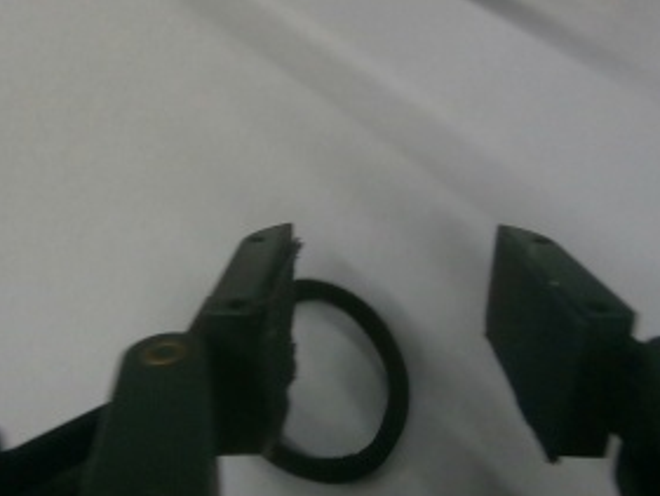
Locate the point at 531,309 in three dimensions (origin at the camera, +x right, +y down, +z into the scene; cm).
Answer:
(3.4, 1.0, 8.5)

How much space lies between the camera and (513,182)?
152 mm

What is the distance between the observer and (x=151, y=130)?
0.166 meters

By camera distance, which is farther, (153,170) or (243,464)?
(153,170)

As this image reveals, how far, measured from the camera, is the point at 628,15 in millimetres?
175

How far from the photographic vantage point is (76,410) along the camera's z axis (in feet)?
0.438

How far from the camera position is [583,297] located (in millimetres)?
74

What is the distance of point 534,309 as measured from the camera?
84mm

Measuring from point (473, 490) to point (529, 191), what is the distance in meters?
0.084

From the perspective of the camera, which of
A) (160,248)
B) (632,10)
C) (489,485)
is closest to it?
(489,485)

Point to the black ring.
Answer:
(362, 412)

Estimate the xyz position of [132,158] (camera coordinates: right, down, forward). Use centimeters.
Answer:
(-6.2, -2.8, 16.2)

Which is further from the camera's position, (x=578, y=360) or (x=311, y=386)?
(x=311, y=386)

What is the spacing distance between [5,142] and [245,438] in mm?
142

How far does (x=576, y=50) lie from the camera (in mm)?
170

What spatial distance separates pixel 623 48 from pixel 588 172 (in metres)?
0.053

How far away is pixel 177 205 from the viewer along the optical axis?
15.4cm

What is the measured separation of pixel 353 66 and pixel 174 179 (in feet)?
0.230
